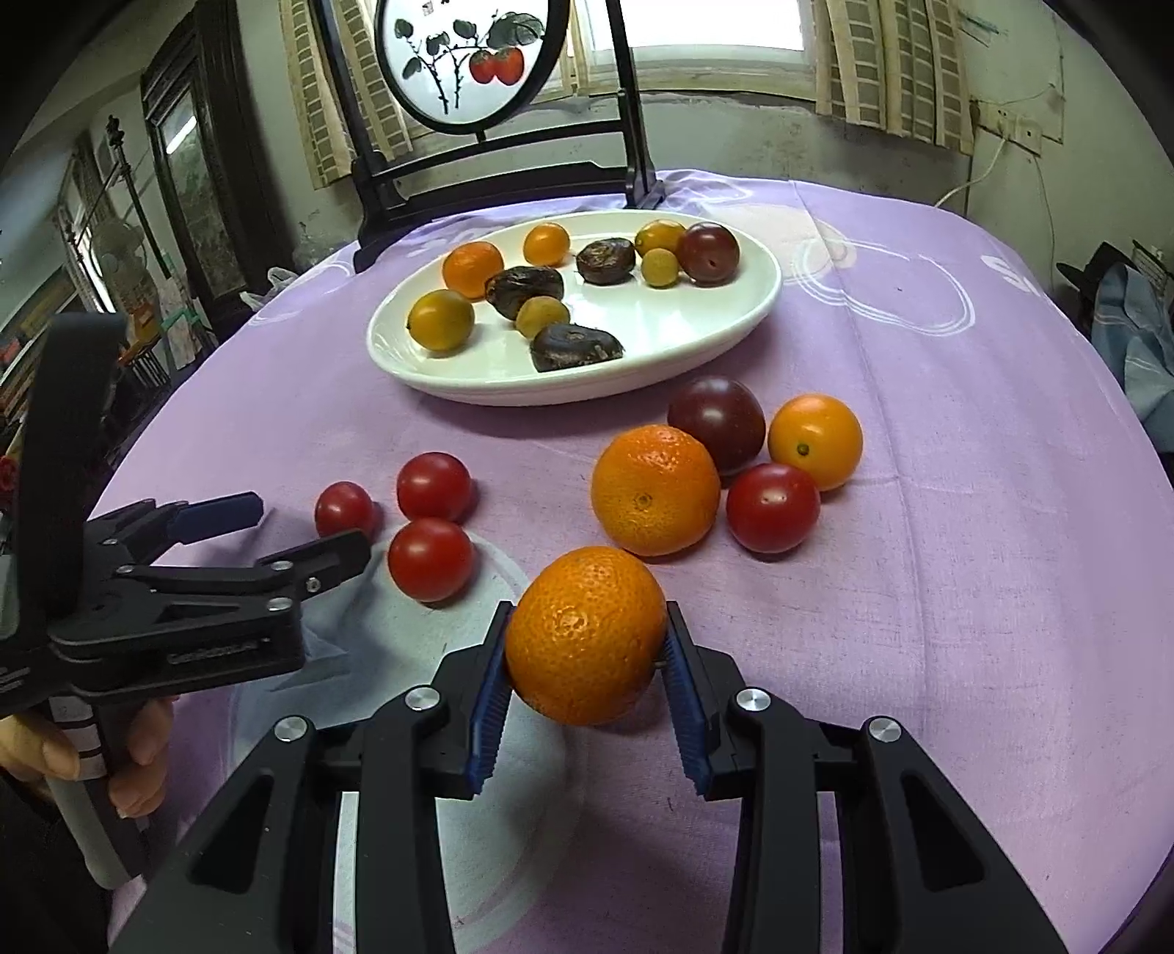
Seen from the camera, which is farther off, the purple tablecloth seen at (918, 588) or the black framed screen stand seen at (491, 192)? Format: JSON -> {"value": "black framed screen stand"}
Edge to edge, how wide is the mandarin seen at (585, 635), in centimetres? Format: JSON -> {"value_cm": 3.5}
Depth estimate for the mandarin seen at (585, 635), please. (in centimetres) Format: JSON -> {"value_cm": 9.2}
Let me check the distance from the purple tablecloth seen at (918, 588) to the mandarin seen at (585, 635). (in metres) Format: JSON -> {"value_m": 0.123}
